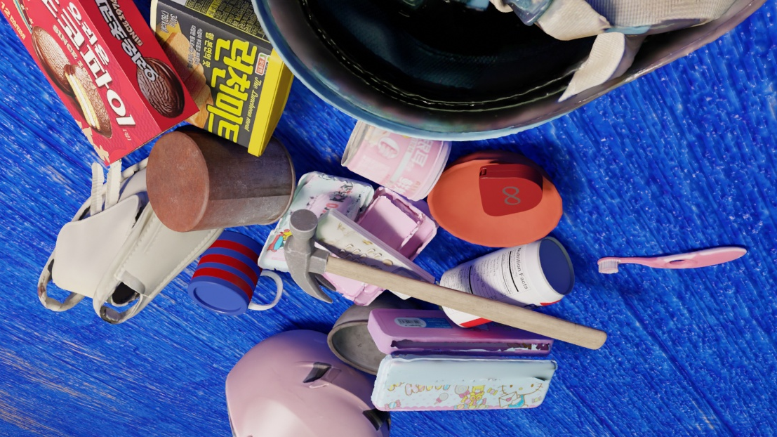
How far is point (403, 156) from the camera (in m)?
0.524
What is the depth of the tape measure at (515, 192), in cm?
54.9
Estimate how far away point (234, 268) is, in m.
0.760
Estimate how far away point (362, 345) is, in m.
0.795
